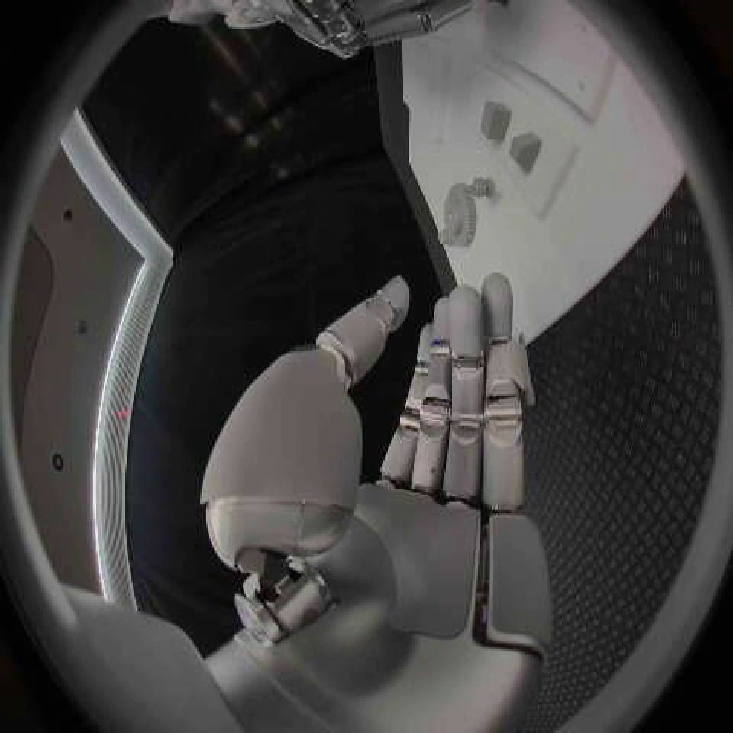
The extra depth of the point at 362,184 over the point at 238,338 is nineteen centimetres.
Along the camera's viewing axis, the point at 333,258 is one hundred one centimetres out.
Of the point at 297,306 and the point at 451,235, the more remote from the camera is the point at 297,306.
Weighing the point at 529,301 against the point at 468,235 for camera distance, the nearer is the point at 529,301.
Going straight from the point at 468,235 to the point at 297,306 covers ninety centimetres.
